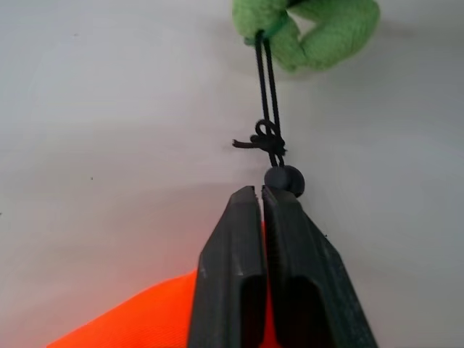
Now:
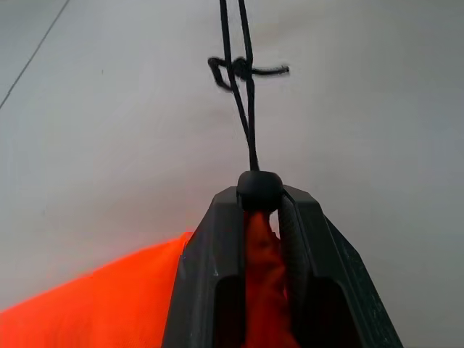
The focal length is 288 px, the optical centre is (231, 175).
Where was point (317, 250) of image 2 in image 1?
on the gripper
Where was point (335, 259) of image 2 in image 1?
on the gripper
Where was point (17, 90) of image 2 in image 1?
out of view
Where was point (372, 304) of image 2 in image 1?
on the gripper
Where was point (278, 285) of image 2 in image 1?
on the gripper
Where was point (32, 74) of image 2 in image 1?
out of view
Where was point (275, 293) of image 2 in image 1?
on the gripper
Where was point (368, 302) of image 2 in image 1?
on the gripper
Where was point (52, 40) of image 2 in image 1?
out of view
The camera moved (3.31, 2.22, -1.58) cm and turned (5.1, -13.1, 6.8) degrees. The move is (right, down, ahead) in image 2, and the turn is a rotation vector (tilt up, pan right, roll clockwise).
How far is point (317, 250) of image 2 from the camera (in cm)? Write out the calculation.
Same point in image 1: it moves with the camera, so can't triangulate
Depth ≈ 6.4 cm
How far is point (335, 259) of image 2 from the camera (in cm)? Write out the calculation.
Same point in image 1: it moves with the camera, so can't triangulate
Depth ≈ 6.3 cm
